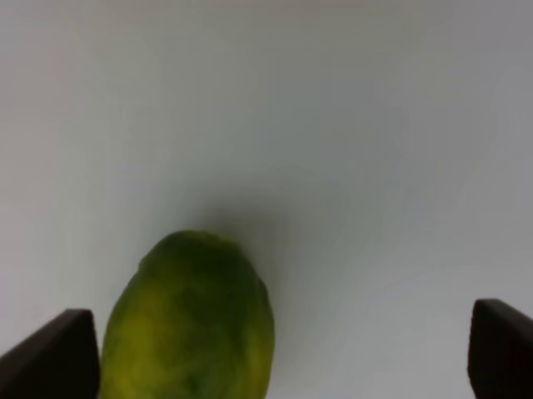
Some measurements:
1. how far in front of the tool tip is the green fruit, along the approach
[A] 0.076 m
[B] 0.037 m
[B]
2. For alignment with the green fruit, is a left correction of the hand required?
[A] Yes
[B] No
[A]
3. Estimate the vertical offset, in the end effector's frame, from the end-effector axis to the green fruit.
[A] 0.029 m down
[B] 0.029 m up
[A]
